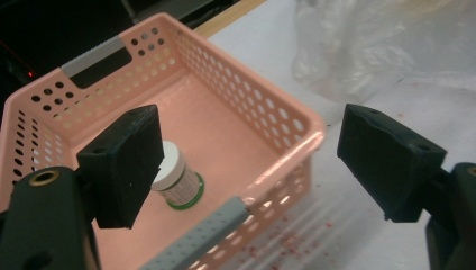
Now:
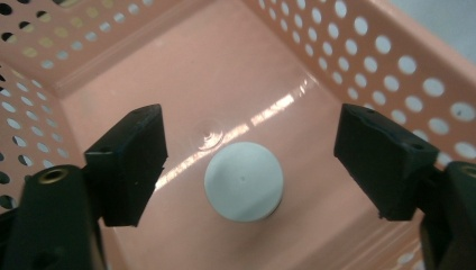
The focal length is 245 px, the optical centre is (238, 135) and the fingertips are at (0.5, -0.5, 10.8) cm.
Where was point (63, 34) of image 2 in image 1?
[80, 106]
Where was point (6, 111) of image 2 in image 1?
[33, 154]
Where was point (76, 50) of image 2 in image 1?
[87, 116]
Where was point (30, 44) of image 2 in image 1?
[59, 112]
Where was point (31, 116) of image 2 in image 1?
[48, 159]
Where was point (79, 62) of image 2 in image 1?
[88, 124]
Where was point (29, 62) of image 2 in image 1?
[56, 123]
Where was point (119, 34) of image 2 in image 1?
[115, 105]
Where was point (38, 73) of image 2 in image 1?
[60, 131]
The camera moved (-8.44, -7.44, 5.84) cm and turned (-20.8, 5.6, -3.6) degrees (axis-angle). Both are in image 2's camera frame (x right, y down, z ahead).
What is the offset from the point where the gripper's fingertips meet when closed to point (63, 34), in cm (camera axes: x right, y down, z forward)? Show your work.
Match in image 1: (80, 106)
Lens distortion: small
Corrected for the turn = (80, 106) rotated by (20.8, -5.6, 3.6) degrees = (24, -13)
Disparity in y = -13 − 34 = -47 px
Pixels from centre = -13 − 135 = -148 px
Depth = (focal length × move down − pixels from centre × move ahead) ÷ disparity = (245 × (-7.44) − (-148) × 5.84) ÷ (-47) = (-1822.8 − (-864.32)) ÷ (-47) = -958.48 ÷ (-47) = 20.4 cm
Right of the camera ≈ -14.8 cm
Down from the camera ≈ -8.5 cm
From the fingertips = (right, down, depth) − fingertips = (-14.8, -8.5, 20.4) − (0.5, -0.5, 10.8) = (-15.3, -8.0, 9.6) cm
Between the fingers? no
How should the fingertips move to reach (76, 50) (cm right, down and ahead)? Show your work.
Match in image 1: (87, 116)
Lens distortion: small
Corrected for the turn = (87, 116) rotated by (20.8, -5.6, 3.6) degrees = (36, 1)
Disparity in y = 1 − 50 = -49 px
Pixels from centre = 1 − 135 = -134 px
Depth = (focal length × move down − pixels from centre × move ahead) ÷ disparity = (245 × (-7.44) − (-134) × 5.84) ÷ (-49) = (-1822.8 − (-782.56)) ÷ (-49) = -1040.24 ÷ (-49) = 21.2 cm
Right of the camera ≈ -14.2 cm
Down from the camera ≈ -7.5 cm
From the fingertips = (right, down, depth) − fingertips = (-14.2, -7.5, 21.2) − (0.5, -0.5, 10.8) = (-14.7, -7.0, 10.4) cm
Between the fingers? no
